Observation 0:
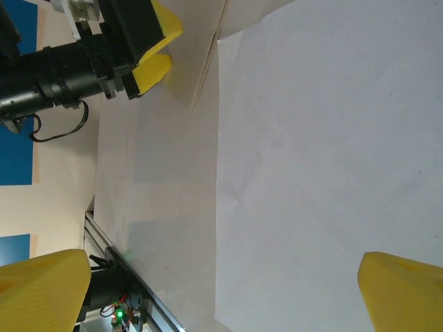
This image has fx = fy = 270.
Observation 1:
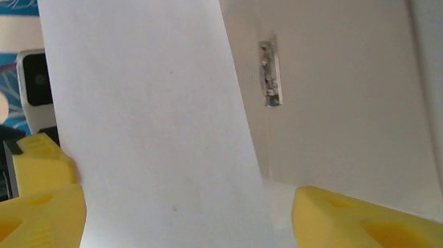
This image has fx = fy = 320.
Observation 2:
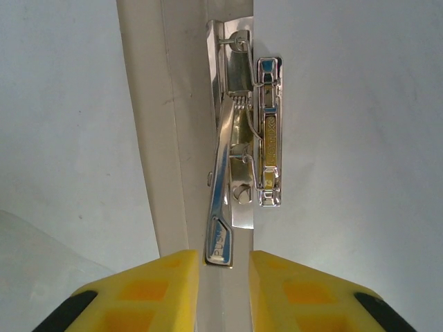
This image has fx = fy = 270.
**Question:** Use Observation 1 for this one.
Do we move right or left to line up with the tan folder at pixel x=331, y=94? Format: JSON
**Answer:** {"answer": "right"}

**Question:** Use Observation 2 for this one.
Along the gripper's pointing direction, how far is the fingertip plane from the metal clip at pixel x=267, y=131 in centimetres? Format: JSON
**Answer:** {"answer_cm": 4.8}

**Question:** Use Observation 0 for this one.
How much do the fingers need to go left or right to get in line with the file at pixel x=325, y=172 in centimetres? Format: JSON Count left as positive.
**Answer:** {"left_cm": -7.2}

